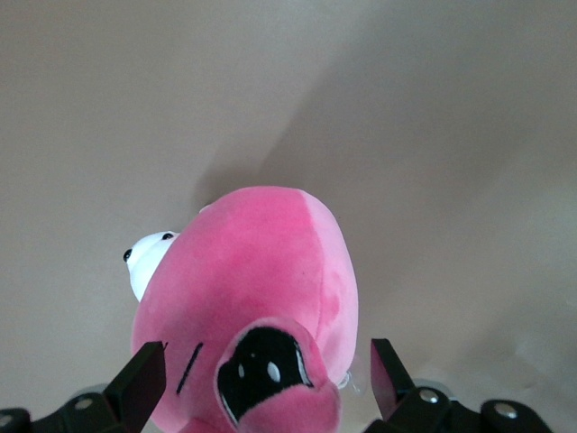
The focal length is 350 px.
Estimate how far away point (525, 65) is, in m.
0.432
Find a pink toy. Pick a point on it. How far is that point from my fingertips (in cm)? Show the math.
Where the fingertips would meet: at (267, 345), depth ≈ 16.4 cm
Pink toy: at (249, 299), depth ≈ 17.8 cm
Ahead = object depth - fingertip depth = 17.8 - 16.4 = 1.4 cm
Right of the fingertips ≈ -1.0 cm
Down from the fingertips ≈ -1.8 cm
Total distance = √(ahead² + right² + down²) = √(1.4² + (-1.0)² + (-1.8)²) = 2.5 cm
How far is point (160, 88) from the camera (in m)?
0.426
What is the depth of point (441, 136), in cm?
45.8
